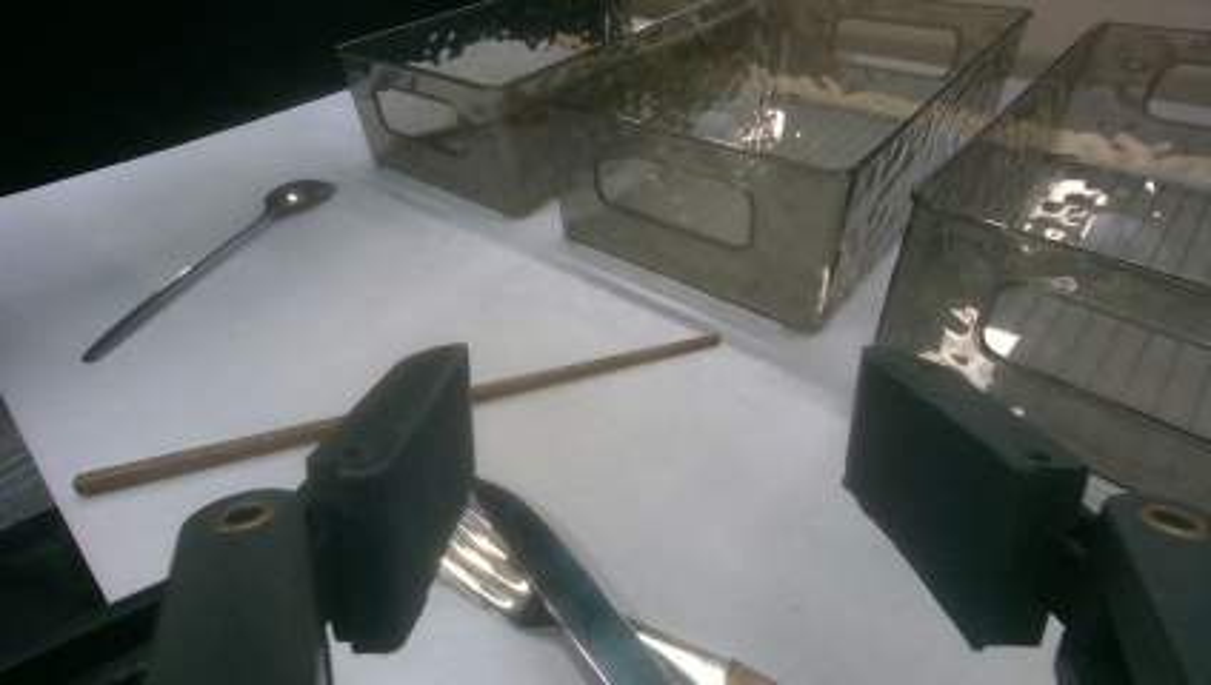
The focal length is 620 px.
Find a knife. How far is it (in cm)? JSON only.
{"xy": [589, 629], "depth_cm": 16.8}
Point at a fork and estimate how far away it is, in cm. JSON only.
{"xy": [481, 569], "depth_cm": 19.5}
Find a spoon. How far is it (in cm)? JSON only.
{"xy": [301, 192], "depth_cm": 39.7}
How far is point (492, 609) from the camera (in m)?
0.186
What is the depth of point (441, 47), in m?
0.444
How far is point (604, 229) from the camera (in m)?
0.315
